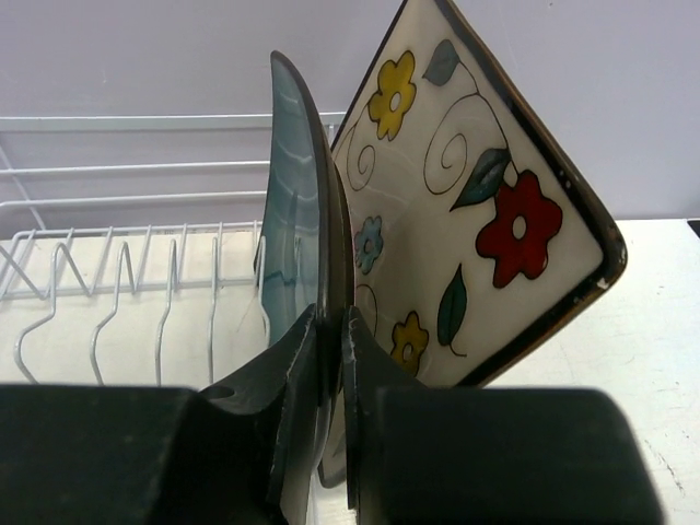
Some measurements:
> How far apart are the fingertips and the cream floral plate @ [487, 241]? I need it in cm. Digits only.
6.4
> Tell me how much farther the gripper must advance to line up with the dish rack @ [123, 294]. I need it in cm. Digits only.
10.8
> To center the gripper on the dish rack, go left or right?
left
